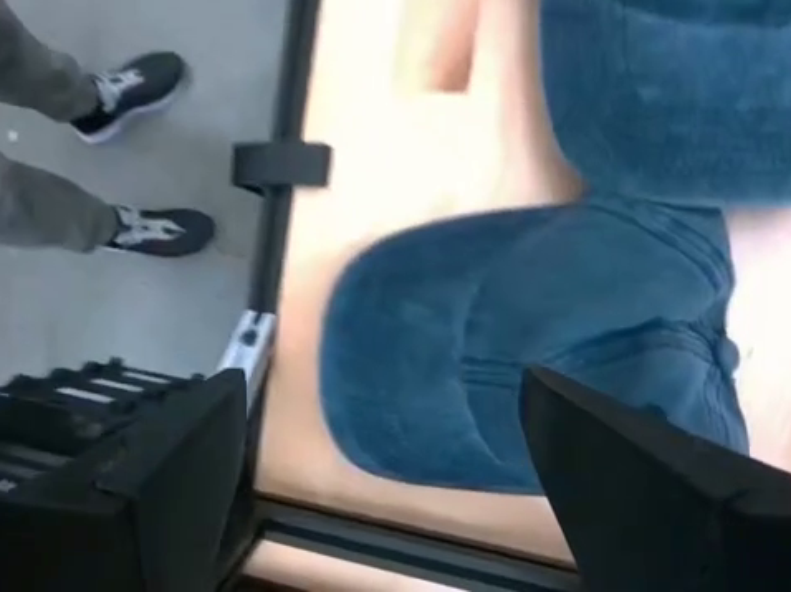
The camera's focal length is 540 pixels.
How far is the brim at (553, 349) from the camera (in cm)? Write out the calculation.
Actual span ≈ 19.4 cm
Opposite edges: (322, 371), (720, 334)
Apparent span = √((720 − 322)² + (371 − 334)²) = 400 px
Distance from the camera = focal length × actual span / apparent span = 540 × 19.4 / 400 = 26.2 cm
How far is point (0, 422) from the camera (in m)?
0.383
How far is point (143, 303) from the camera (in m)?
1.321
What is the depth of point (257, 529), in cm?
31.7
